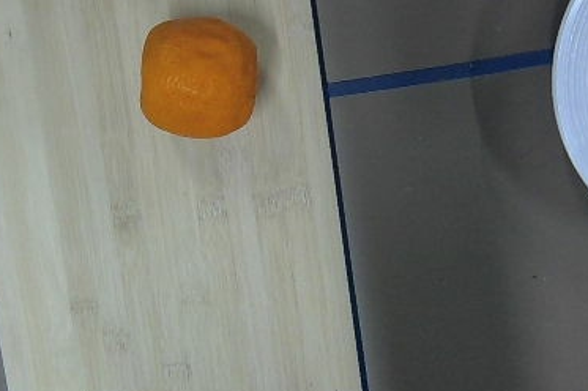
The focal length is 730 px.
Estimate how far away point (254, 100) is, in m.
0.437
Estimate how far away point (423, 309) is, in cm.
50.3
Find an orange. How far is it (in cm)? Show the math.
Pixel: (197, 62)
Opposite edges: (196, 138), (202, 18)
Apparent size = √((202 - 196)² + (138 - 18)²) = 120 px
True size ≈ 7.0 cm
Depth = focal length × true size / apparent size = 730 × 7.0 / 120 = 42.6 cm
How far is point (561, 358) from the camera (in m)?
0.504
